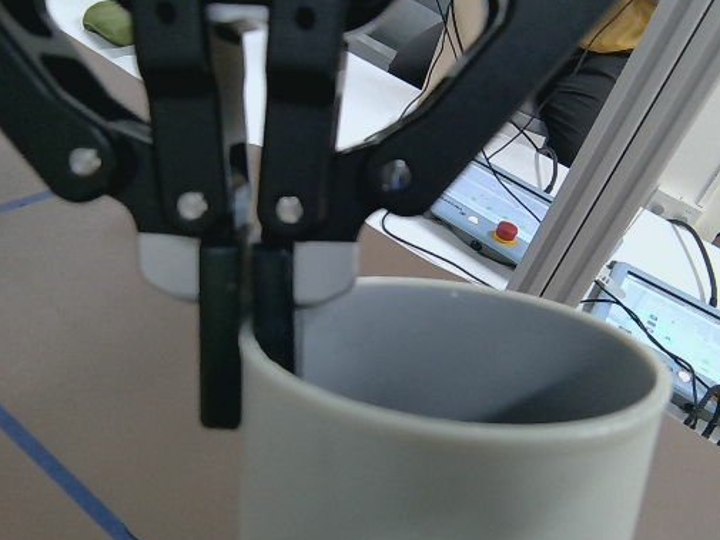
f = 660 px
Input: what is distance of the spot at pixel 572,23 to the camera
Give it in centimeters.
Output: 10.2
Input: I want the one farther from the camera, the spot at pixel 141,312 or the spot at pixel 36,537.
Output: spot at pixel 141,312
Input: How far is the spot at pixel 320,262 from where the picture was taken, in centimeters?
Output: 12.1
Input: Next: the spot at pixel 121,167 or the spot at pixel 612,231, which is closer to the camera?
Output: spot at pixel 121,167
